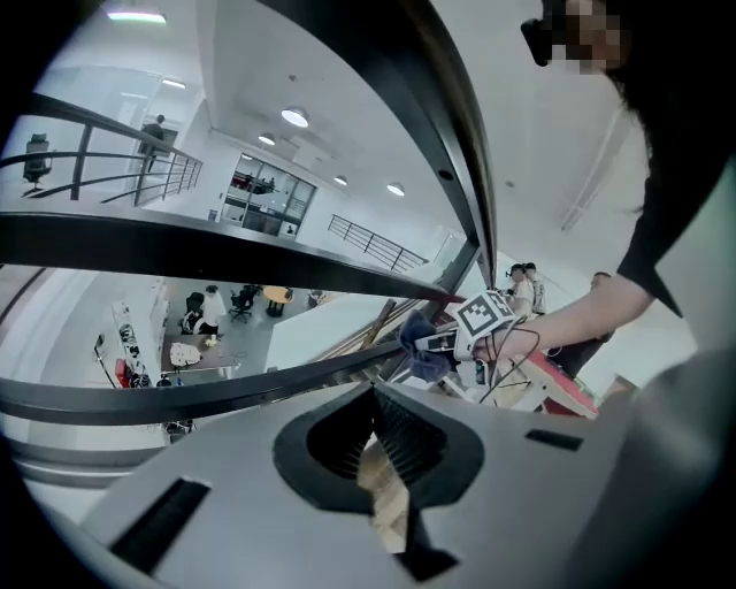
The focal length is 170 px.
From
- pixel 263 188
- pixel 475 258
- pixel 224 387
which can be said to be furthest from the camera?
pixel 263 188

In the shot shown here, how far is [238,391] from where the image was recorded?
0.182 m

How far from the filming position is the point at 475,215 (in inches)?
11.43

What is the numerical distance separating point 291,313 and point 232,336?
2.216 meters

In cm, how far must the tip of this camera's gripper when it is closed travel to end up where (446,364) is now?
27.6

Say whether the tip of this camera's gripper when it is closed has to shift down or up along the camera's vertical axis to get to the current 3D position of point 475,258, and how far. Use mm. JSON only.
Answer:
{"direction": "up", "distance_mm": 162}

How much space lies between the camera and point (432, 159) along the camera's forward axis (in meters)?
0.186

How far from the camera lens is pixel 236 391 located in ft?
0.592

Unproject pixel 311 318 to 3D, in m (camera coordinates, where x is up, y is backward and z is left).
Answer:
(-0.340, -2.418, 0.858)

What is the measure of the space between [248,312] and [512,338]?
6.072 m

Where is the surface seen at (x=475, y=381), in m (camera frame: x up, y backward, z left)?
(-0.155, -0.264, -0.187)

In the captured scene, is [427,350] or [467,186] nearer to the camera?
[467,186]

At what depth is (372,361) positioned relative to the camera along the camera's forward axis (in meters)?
0.401

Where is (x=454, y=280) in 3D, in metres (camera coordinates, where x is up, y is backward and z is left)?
(0.040, -0.451, -0.232)

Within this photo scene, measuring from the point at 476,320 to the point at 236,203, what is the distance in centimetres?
868.2

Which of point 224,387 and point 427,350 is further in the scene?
point 427,350

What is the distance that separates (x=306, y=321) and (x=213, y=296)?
7.196 ft

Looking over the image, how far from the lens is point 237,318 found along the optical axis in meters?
4.386

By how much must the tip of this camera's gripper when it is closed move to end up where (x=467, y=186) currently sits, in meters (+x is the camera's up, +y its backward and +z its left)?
(0.216, -0.108, -0.138)

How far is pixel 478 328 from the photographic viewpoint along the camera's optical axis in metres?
0.247

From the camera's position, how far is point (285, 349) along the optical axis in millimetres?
2439

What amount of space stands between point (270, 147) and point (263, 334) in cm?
652.2

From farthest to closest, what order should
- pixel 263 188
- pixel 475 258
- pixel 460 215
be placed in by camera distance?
pixel 263 188
pixel 475 258
pixel 460 215

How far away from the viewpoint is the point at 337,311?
2730mm

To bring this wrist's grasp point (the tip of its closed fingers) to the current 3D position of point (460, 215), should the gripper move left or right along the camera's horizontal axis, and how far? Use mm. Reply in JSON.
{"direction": "right", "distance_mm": 179}

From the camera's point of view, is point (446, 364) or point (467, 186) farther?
point (446, 364)

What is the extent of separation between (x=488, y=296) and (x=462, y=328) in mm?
68
